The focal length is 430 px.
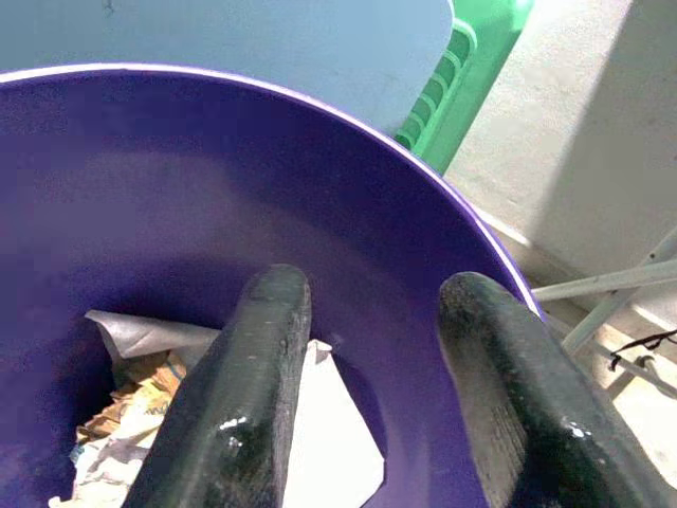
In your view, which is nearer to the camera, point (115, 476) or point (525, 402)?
point (525, 402)

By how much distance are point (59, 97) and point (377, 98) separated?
0.653 feet

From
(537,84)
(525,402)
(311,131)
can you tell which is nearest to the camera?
(525,402)

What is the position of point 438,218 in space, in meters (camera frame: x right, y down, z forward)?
(0.052, -0.020, 0.233)

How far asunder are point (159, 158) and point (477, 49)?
0.453 metres

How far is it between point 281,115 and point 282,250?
3.65 inches

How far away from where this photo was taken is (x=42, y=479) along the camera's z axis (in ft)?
0.947

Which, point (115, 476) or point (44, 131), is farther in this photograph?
point (115, 476)

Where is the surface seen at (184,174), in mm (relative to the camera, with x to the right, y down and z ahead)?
(-92, -47, 248)

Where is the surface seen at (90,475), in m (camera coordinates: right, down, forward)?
(-0.170, 0.147, 0.287)

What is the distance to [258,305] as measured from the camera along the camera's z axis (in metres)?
0.075

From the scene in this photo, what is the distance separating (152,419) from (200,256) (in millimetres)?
119

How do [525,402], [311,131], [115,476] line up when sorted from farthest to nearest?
1. [115,476]
2. [311,131]
3. [525,402]

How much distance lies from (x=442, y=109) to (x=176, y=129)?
45.4 centimetres

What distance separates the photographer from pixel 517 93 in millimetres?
865

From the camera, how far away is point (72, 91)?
0.189 m

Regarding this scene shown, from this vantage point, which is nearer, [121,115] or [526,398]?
[526,398]

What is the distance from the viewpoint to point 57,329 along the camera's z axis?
0.272m

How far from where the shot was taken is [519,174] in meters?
1.003

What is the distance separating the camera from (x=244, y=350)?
0.209ft

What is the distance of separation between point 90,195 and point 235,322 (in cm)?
20.5

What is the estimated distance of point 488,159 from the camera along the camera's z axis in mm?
1000

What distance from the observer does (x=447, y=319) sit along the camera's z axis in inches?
3.62
